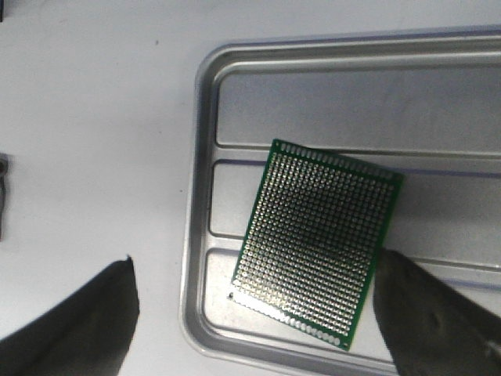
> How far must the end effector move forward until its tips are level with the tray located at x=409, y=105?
7.2 cm more.
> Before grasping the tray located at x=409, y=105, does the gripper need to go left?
No.
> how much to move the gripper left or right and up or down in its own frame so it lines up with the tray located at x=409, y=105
Shift 6.7 cm to the right and 4.2 cm up.
